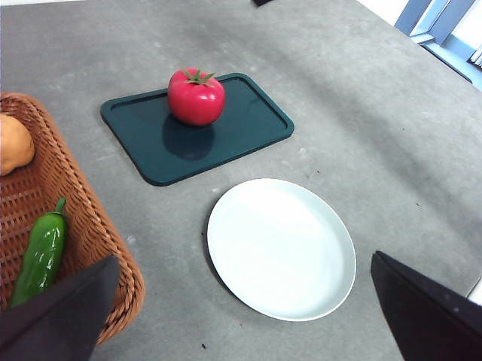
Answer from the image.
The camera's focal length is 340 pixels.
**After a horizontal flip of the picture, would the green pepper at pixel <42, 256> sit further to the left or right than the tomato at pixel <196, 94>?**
Right

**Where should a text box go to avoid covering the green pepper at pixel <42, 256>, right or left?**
Right

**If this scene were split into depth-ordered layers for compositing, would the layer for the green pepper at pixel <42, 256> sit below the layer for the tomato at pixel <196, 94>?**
No

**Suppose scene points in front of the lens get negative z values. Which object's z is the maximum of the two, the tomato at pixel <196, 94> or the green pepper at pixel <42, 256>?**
The green pepper

